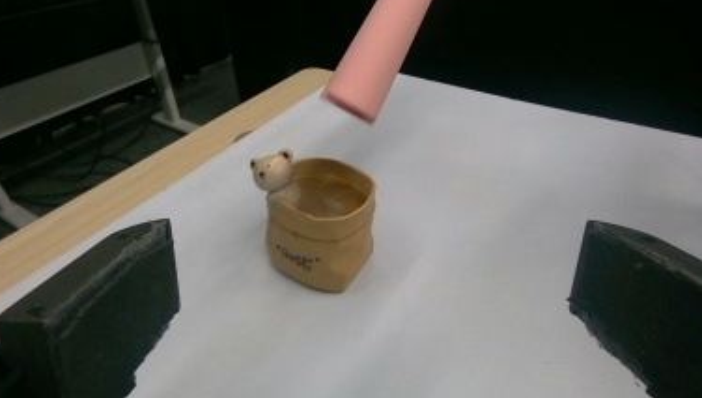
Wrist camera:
In this image, the depth of the spot at (x=120, y=152) is roughly 1.734 m.
The straight-line distance between the spot at (x=99, y=152) and the pot located at (x=320, y=223) is 1.830 m.
In camera coordinates, the spot at (x=10, y=178) has a depth of 1.555 m.
The pot located at (x=320, y=223) appears at a camera distance of 0.265 m.
From the viewpoint, the spot at (x=589, y=60) is farther than the spot at (x=426, y=204) by approximately 0.302 m.
Of the spot at (x=376, y=382) and the spot at (x=99, y=152), the shallower in depth is the spot at (x=376, y=382).
The distance between the lens and the spot at (x=73, y=221) is 0.403 m.
Taking depth into account, the spot at (x=426, y=204) and the spot at (x=120, y=152) are 1.730 m apart.
